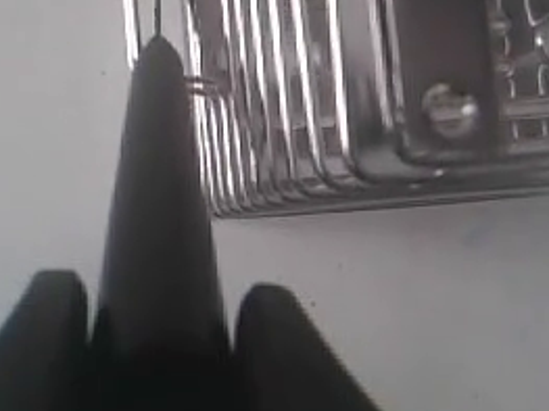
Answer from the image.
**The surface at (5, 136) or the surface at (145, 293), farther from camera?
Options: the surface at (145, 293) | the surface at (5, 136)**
the surface at (5, 136)

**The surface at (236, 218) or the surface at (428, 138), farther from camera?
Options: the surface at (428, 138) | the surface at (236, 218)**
the surface at (236, 218)

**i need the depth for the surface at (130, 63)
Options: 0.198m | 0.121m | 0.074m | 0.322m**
0.322m

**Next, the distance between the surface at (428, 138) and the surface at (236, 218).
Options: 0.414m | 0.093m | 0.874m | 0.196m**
0.196m

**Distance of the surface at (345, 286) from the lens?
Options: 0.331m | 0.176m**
0.331m

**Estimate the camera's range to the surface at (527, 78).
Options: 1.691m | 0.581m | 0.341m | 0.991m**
0.341m

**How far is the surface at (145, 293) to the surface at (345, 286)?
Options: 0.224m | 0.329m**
0.224m

